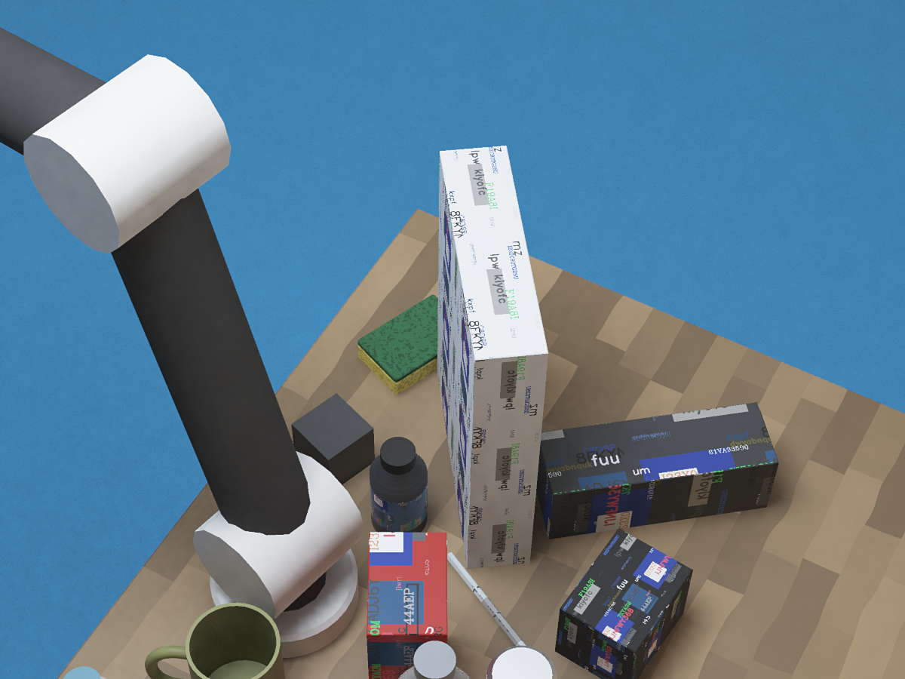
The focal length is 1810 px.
Prompt: Distance from camera: which is greater, the box @ 654,470 or the surface at 727,34?
Response: surface at 727,34

Prompt: how much farther is the surface at 534,185 compared to the surface at 450,555
[m] Number only.
Response: 1.29

Prompt: Find how much deeper the surface at 184,443 is than the block @ 335,438 in this image. [m] Number only.
Response: 0.95

Prompt: How far is the surface at 153,314 from where the picture was taken (m)? Number only.
Response: 1.27

